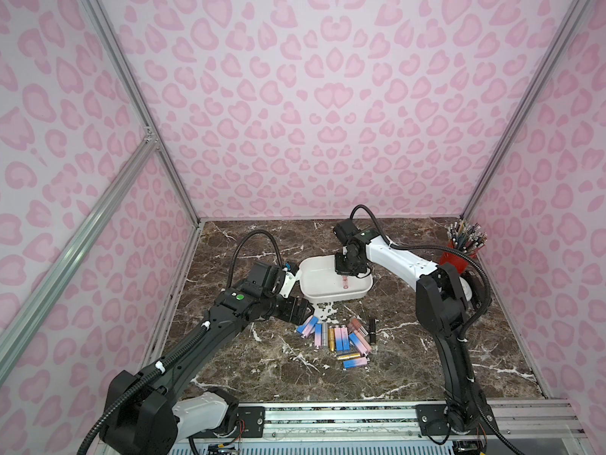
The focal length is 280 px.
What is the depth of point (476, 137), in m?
0.997
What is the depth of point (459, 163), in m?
1.081
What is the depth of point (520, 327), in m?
0.961
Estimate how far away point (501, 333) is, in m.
0.907
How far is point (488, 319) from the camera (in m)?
0.938
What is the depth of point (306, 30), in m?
0.770
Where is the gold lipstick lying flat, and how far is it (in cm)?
(352, 355), 85.3 cm
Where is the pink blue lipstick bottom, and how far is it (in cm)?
(361, 361), 84.0 cm
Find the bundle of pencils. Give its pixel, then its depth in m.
(468, 239), 0.923 m
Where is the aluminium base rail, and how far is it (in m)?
(382, 425), 0.749 m
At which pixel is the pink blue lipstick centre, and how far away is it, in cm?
(342, 342), 87.6 cm
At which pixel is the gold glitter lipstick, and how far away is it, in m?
(331, 329), 0.909 m
